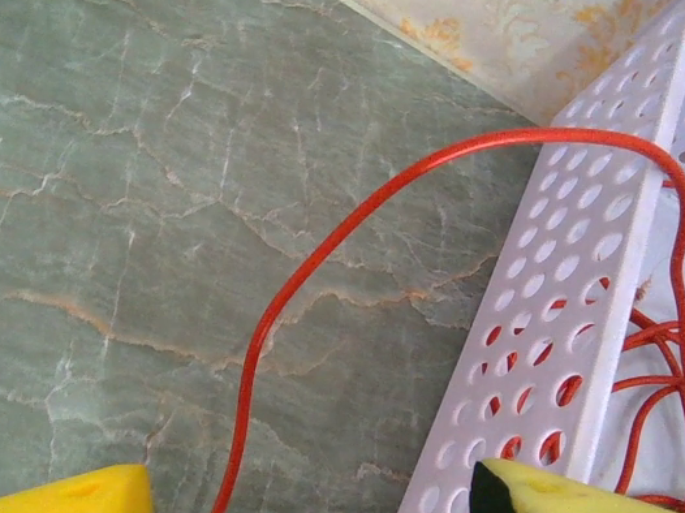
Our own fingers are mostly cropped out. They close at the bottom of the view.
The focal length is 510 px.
**Question:** Gripper needs to go left or right to reach the white basket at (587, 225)?
**Answer:** right

**Question:** So how far away from us is the white basket in this picture, in metres? Leave out the unit.
**Answer:** 0.144

